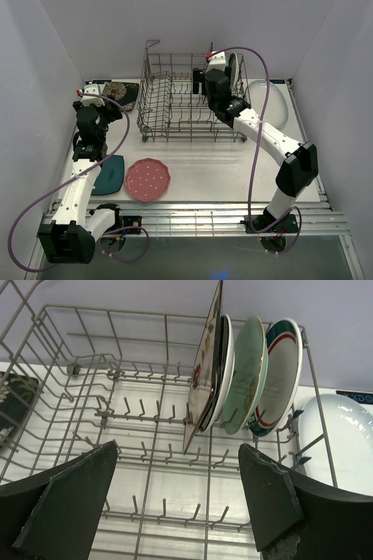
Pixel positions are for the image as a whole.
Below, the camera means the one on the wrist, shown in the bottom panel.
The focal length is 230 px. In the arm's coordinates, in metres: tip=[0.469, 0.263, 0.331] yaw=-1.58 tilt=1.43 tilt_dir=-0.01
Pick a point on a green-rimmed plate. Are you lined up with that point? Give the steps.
Green-rimmed plate: pixel (279, 367)
Going straight down, the gripper lands at: (184, 519)
Gap right in the image ≈ 0.156 m
Gap up in the image ≈ 0.207 m
Image right, in the arm's axes = (cos(yaw), sin(yaw)) = (cos(-1.58), sin(-1.58)) = (-0.009, -1.000)
Image up, in the arm's axes = (-sin(yaw), cos(yaw)) = (1.000, -0.009)
Move = gap right · image right + gap up · image up = 0.156 · (-0.009, -1.000) + 0.207 · (1.000, -0.009) = (0.206, -0.158) m
Target = tip + move = (0.469, 0.263) + (0.206, -0.158) = (0.675, 0.105) m
Distance to move = √(0.206² + (-0.158)²) = 0.260 m
Lined up (within 0.02 m)? 0.260 ≥ 0.02, so no
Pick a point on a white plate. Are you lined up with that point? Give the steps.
White plate: pixel (228, 362)
Going straight down, the gripper lands at: (184, 519)
Gap right in the image ≈ 0.060 m
Gap up in the image ≈ 0.162 m
Image right, in the arm's axes = (cos(yaw), sin(yaw)) = (cos(-1.58), sin(-1.58)) = (-0.009, -1.000)
Image up, in the arm's axes = (-sin(yaw), cos(yaw)) = (1.000, -0.009)
Move = gap right · image right + gap up · image up = 0.060 · (-0.009, -1.000) + 0.162 · (1.000, -0.009) = (0.161, -0.061) m
Target = tip + move = (0.469, 0.263) + (0.161, -0.061) = (0.630, 0.202) m
Distance to move = √(0.161² + (-0.061)²) = 0.172 m
Lined up (within 0.02 m)? 0.172 ≥ 0.02, so no
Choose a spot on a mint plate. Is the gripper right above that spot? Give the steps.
Mint plate: pixel (248, 373)
Going straight down, the gripper lands at: (184, 519)
Gap right in the image ≈ 0.102 m
Gap up in the image ≈ 0.195 m
Image right, in the arm's axes = (cos(yaw), sin(yaw)) = (cos(-1.58), sin(-1.58)) = (-0.009, -1.000)
Image up, in the arm's axes = (-sin(yaw), cos(yaw)) = (1.000, -0.009)
Move = gap right · image right + gap up · image up = 0.102 · (-0.009, -1.000) + 0.195 · (1.000, -0.009) = (0.194, -0.104) m
Target = tip + move = (0.469, 0.263) + (0.194, -0.104) = (0.663, 0.159) m
Distance to move = √(0.194² + (-0.104)²) = 0.220 m
Lined up (within 0.02 m)? 0.220 ≥ 0.02, so no
